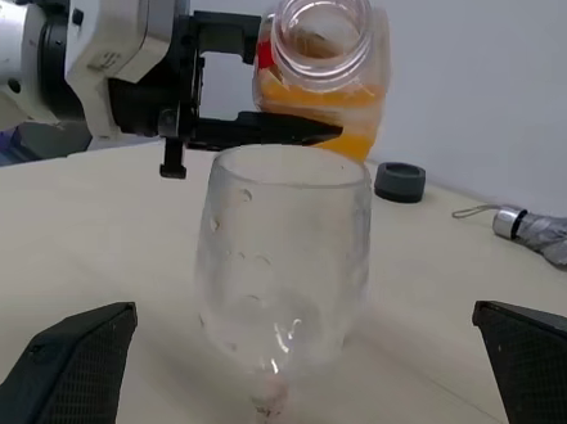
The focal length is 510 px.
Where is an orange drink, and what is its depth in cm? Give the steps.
Pixel: (318, 102)
Edge pixels: (257, 53), (389, 76)
Size in pixels = sqrt((389 - 257)^2 + (76 - 53)^2) = 134 px
Real size ≈ 5.9 cm
Depth = focal length * real size / size in pixels = 510 * 5.9 / 134 = 22.5 cm
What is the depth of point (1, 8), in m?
0.234
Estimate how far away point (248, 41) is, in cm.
23.7
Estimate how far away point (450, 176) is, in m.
0.714
